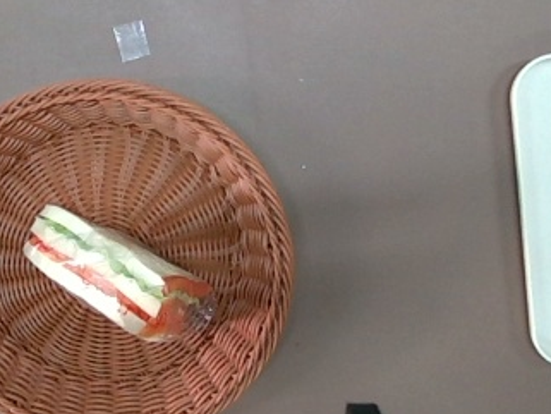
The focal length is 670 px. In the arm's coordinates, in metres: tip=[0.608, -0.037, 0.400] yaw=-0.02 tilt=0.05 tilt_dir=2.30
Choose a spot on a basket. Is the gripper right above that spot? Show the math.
Basket: at (71, 387)
Spot straight below the gripper: (191, 172)
Gap right in the image: about -0.104 m
Gap up in the image: about -0.181 m
Image right, in the arm's axes = (cos(yaw), sin(yaw)) = (cos(-0.02), sin(-0.02)) = (1.000, -0.020)
Image up, in the arm's axes = (-sin(yaw), cos(yaw)) = (0.020, 1.000)
Move = gap right * image right + gap up * image up = -0.104 * (1.000, -0.020) + (-0.181) * (0.020, 1.000) = (-0.108, -0.179) m
Target = tip + move = (0.608, -0.037) + (-0.108, -0.179) = (0.500, -0.216) m
Length of the move = sqrt((-0.108)^2 + (-0.179)^2) = 0.209 m
Lined up (within 0.02 m)? 0.209 >= 0.02, so no
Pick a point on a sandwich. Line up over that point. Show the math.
Sandwich: at (115, 273)
Spot straight below the gripper: (191, 172)
Gap right in the image: about -0.053 m
Gap up in the image: about -0.062 m
Image right, in the arm's axes = (cos(yaw), sin(yaw)) = (cos(-0.02), sin(-0.02)) = (1.000, -0.020)
Image up, in the arm's axes = (-sin(yaw), cos(yaw)) = (0.020, 1.000)
Move = gap right * image right + gap up * image up = -0.053 * (1.000, -0.020) + (-0.062) * (0.020, 1.000) = (-0.054, -0.061) m
Target = tip + move = (0.608, -0.037) + (-0.054, -0.061) = (0.554, -0.098) m
Length of the move = sqrt((-0.054)^2 + (-0.061)^2) = 0.081 m
Lined up before the move (within 0.02 m)? 0.081 >= 0.02, so no
